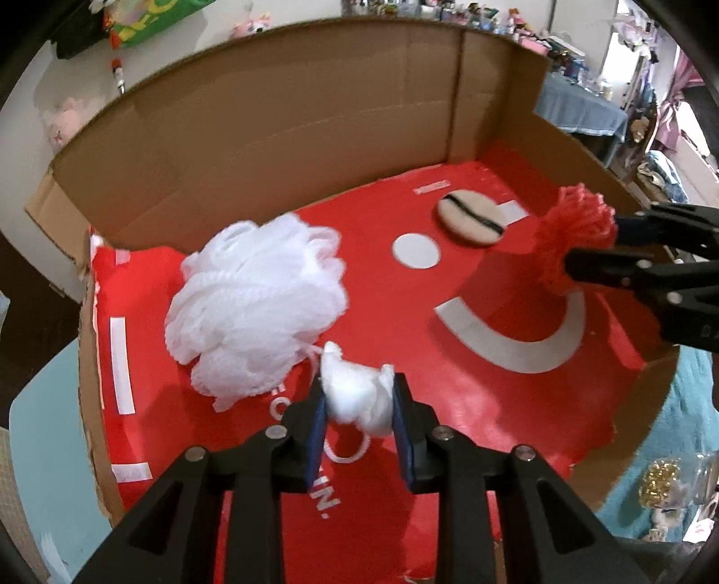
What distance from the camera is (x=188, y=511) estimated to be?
0.140 ft

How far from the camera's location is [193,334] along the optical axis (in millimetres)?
92

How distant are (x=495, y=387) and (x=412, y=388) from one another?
0.05 m

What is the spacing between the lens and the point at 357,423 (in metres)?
0.11

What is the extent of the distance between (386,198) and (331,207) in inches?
1.71

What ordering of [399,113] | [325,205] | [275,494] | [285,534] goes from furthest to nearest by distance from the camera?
[325,205], [399,113], [285,534], [275,494]

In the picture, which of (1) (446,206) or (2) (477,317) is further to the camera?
(1) (446,206)

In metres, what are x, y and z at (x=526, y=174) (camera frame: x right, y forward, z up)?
(0.157, 0.202, 0.130)

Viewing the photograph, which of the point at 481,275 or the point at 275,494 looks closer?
the point at 275,494

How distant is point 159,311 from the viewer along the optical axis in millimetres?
136

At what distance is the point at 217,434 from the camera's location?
0.12m

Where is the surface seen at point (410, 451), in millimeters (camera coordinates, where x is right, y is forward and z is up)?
(15, 73, -41)

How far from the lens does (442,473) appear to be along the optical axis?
66 millimetres

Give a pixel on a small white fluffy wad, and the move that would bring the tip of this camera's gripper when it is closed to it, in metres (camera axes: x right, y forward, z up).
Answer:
(356, 395), offset (-0.001, -0.026, 0.002)

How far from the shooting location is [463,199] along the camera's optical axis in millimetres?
191

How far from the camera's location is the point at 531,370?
14.1cm

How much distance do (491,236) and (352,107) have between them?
13.2cm

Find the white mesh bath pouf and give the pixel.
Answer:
(256, 310)

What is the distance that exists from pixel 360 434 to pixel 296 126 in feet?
0.60
